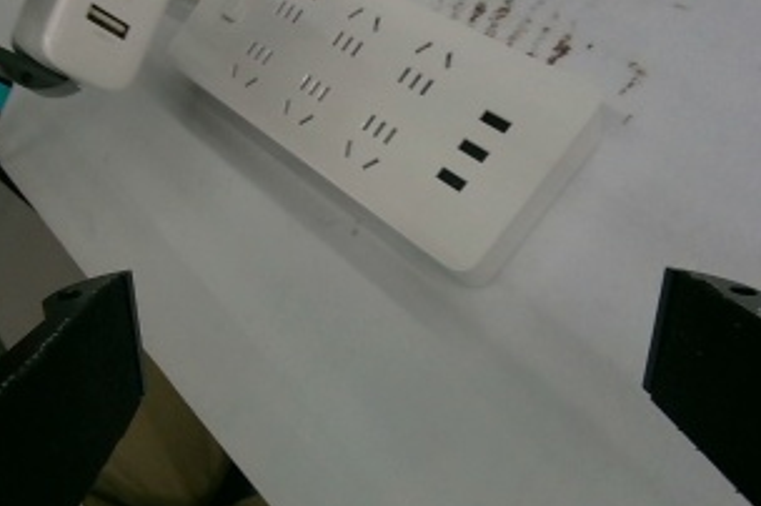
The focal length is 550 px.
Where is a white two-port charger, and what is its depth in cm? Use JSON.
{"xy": [93, 8], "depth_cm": 15.8}
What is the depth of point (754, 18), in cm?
20.7
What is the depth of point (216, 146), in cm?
30.7
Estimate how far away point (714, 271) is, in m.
0.193
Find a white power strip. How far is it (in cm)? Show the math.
Pixel: (439, 126)
Edges: (322, 173), (439, 16)
Size in the image = sqrt((439 - 322)**2 + (173 - 16)**2) = 196 px
Actual size ~ 8.3 cm
Distance from the camera = focal length * actual size / size in the image = 550 * 8.3 / 196 = 23.3 cm
